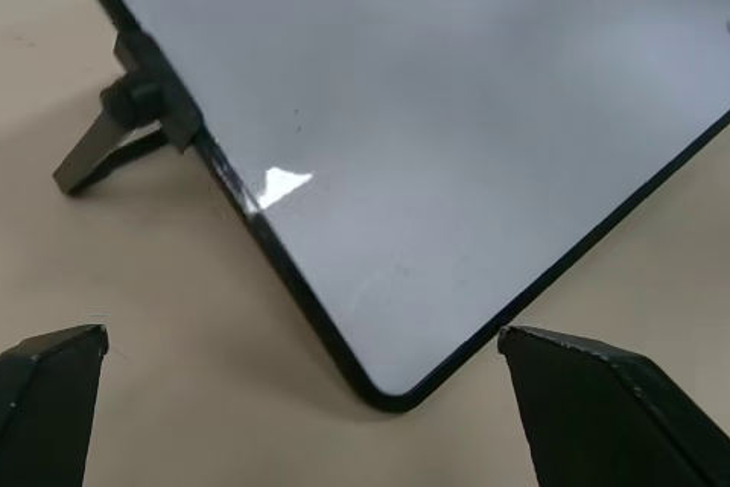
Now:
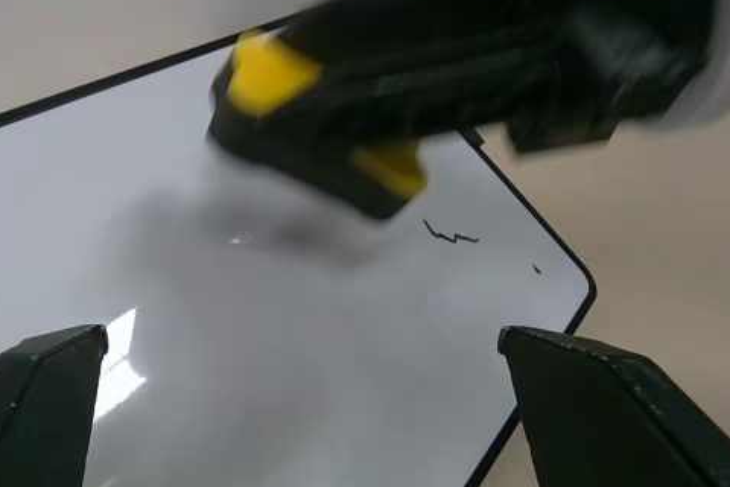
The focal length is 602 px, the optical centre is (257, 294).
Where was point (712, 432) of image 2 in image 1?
on the gripper
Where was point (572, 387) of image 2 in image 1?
on the gripper
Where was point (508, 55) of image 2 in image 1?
out of view
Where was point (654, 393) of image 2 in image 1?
on the gripper
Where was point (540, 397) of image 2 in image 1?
on the gripper
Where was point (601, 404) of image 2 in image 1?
on the gripper
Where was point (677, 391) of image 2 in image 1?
on the gripper
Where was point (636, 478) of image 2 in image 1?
on the gripper
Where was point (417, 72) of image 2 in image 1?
out of view
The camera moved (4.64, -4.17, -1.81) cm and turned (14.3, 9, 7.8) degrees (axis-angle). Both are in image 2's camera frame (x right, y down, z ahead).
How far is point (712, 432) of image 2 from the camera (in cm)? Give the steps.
In image 1: it moves with the camera, so can't triangulate
Depth by eye ≈ 6.7 cm
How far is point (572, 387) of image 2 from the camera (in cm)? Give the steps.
In image 1: it moves with the camera, so can't triangulate
Depth by eye ≈ 8.4 cm
